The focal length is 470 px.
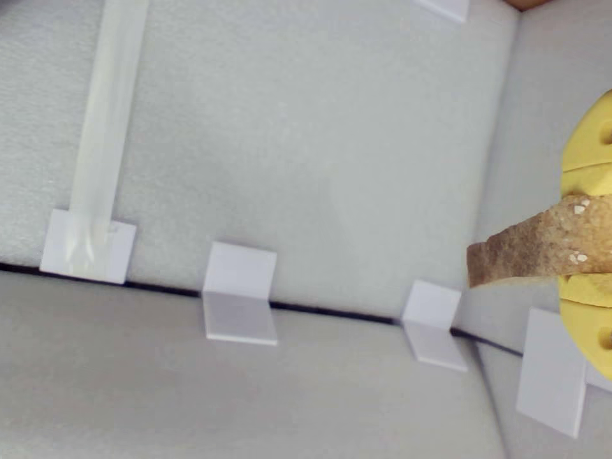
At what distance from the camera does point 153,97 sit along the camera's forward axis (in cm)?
47.5

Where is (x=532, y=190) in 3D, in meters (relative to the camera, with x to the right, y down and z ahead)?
(0.280, -0.047, 0.592)

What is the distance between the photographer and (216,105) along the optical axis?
50.0 cm

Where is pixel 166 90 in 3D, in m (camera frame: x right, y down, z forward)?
(-0.140, -0.139, 0.479)

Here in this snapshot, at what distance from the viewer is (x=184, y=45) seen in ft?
1.58

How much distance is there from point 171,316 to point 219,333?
0.05 metres

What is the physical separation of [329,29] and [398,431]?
44.3 centimetres

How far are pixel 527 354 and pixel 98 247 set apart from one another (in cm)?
48.3

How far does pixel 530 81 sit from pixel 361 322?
0.38 m

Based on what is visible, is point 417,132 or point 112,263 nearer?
point 112,263

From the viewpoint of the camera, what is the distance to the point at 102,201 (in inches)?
18.52

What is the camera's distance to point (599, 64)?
542 millimetres

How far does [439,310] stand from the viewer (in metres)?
0.63

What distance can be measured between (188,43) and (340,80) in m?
0.17

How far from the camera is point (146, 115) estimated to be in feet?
1.56

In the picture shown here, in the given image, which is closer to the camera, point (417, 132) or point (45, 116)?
point (45, 116)

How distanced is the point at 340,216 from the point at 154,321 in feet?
0.80

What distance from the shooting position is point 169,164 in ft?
1.61

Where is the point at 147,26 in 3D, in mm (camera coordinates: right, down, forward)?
(-153, -196, 465)

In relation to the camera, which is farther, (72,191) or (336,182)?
(336,182)

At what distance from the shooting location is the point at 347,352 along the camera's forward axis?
542 mm
